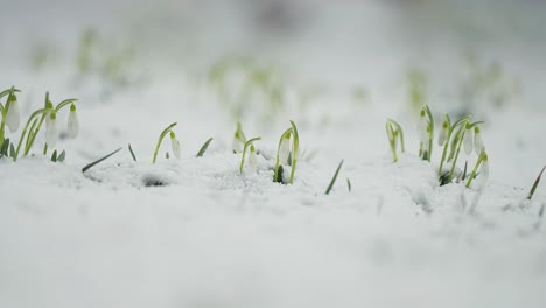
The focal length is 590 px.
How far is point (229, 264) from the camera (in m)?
0.474
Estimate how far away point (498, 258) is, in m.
0.505
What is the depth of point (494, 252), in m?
0.512
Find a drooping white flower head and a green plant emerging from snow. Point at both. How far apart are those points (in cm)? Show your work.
Drooping white flower head: pixel (13, 113), depth ≈ 61.7 cm
Green plant emerging from snow: pixel (287, 153), depth ≈ 64.3 cm
Offset in the image plane ≈ 28.9 cm
Depth offset = 64.3 - 61.7 = 2.6 cm
Straight-line distance = √(offset in the image plane² + depth offset²) = √(28.9² + 2.6²) = 29.0 cm
